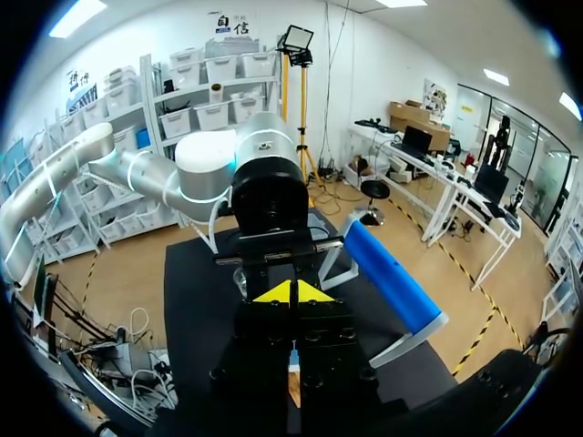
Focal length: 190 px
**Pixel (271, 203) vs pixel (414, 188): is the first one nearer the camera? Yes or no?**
yes

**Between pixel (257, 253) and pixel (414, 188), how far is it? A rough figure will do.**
3.15 meters

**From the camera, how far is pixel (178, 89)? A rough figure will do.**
1.18 meters

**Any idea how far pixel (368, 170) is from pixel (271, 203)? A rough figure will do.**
2.41 meters

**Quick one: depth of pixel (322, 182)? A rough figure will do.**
2.63 meters

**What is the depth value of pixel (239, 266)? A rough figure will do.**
0.62 meters

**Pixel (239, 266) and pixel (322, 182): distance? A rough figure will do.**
2.17 meters

